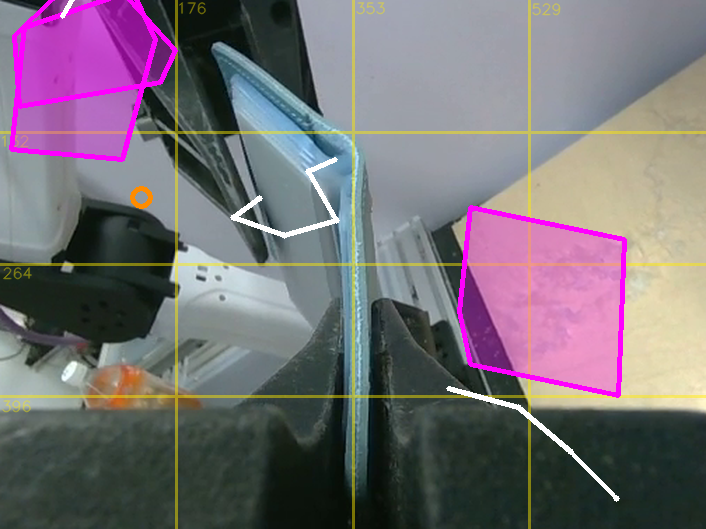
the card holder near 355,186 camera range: 123 mm.
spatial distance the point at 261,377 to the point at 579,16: 644 mm.
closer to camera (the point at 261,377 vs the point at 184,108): The point at 184,108.
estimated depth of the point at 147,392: 800 mm.
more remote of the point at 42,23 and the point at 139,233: The point at 139,233.
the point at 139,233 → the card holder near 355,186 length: 345 mm.
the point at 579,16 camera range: 615 mm.
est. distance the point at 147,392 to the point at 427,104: 559 mm.
